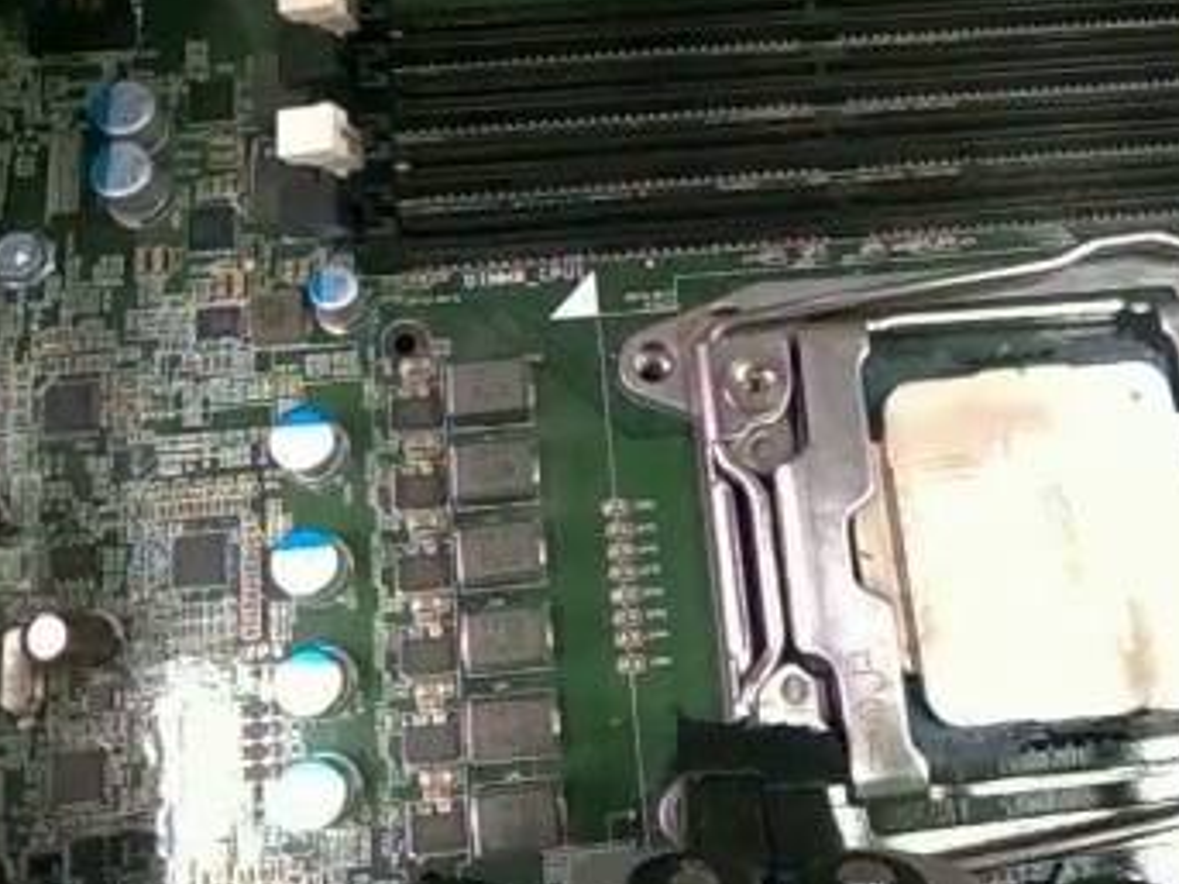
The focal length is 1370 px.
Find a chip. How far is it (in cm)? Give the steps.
Position in the image: (507, 641)
Edges: (460, 645), (552, 633)
Span in the image = √((552 - 460)² + (645 - 633)²) = 93 px
Actual span ≈ 1.1 cm
Distance from the camera = focal length × actual span / span in the image = 1370 × 1.1 / 93 = 16.2 cm
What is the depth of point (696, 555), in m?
0.176
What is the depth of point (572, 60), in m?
0.196
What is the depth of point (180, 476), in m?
0.175
